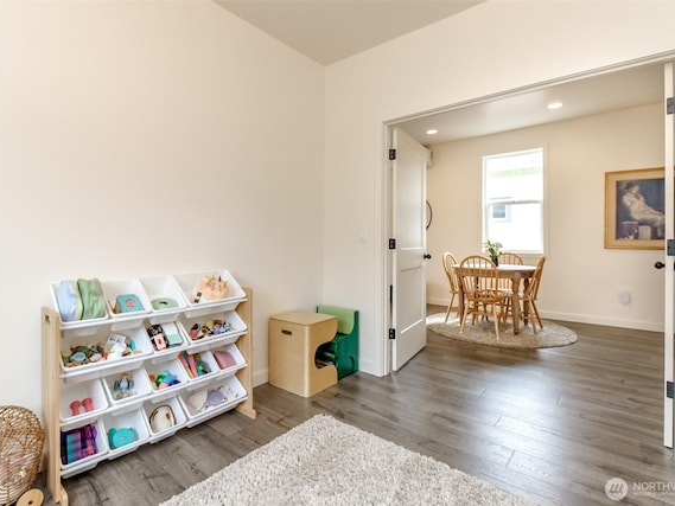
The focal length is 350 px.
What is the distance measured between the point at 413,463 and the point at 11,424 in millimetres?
1783

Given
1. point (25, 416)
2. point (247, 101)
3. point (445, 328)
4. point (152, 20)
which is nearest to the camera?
point (25, 416)

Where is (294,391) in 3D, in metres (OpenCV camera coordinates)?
(-0.30, 0.98, 2.48)

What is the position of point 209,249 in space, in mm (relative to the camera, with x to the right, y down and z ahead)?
(-849, -23, 2313)

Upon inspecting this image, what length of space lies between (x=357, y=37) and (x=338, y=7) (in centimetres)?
38

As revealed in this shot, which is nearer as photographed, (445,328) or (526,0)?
(526,0)

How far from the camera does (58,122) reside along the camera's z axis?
1679mm

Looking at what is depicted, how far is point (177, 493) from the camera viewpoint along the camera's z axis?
1476mm

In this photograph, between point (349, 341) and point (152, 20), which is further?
point (349, 341)

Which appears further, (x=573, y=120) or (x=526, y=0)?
(x=573, y=120)

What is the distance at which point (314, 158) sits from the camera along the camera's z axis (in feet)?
10.0

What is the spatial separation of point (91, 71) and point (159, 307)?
126 cm

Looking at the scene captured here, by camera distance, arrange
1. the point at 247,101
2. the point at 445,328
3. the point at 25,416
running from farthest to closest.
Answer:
the point at 445,328
the point at 247,101
the point at 25,416

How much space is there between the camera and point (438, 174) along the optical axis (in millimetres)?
5616

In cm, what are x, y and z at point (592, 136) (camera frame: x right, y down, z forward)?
(316, -144, 436)

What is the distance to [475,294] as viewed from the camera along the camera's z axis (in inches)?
160

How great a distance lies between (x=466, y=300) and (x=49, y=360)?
426 centimetres

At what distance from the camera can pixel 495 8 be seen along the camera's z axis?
225 cm

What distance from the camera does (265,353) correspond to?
2.69 meters

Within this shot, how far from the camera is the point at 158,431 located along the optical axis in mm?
1771

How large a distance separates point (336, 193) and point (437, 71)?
3.92 ft

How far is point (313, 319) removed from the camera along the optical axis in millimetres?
2581

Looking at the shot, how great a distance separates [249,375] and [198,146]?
1482 millimetres
